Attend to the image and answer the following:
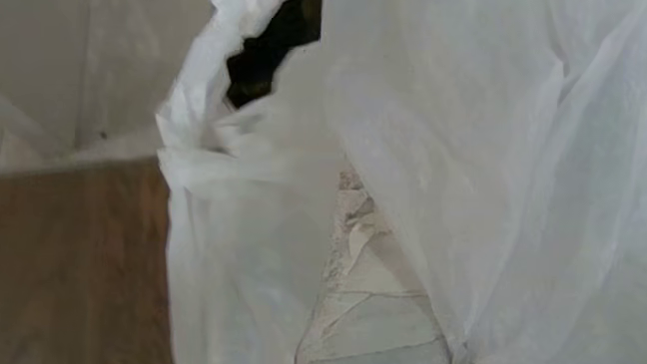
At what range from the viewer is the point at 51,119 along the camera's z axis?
2.534 ft

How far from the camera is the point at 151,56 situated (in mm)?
854

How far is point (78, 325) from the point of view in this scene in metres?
0.75

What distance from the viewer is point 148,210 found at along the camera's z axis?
783 mm

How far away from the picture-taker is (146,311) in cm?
74.2

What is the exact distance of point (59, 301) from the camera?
761 mm

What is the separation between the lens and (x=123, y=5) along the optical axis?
88.7 cm

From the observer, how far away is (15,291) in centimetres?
77.3

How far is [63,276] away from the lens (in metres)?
0.77
